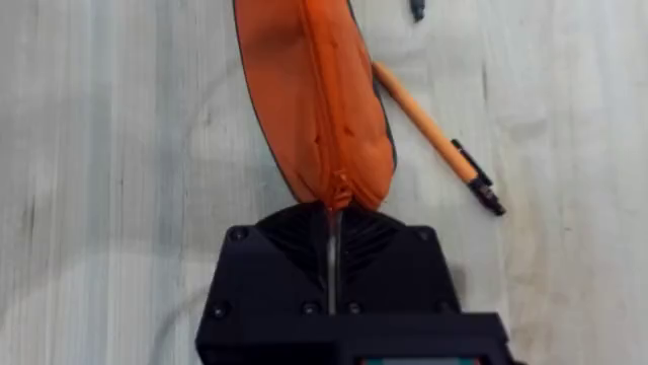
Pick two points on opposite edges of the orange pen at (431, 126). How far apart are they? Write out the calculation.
Real span ≈ 14.5 cm
Edges: (377, 62), (503, 212)
Span in pixels = √((503 - 377)² + (212 - 62)²) = 196 px
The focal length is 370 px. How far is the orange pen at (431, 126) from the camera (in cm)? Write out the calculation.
Depth = focal length · real span / span in pixels = 370 · 14.5 / 196 = 27.4 cm
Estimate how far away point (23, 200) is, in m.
0.263
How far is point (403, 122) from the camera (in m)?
0.280
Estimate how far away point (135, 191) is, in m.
0.267
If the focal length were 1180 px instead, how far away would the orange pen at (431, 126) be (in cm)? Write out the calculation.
Depth = focal length · real span / span in pixels = 1180 · 14.5 / 196 = 87.3 cm
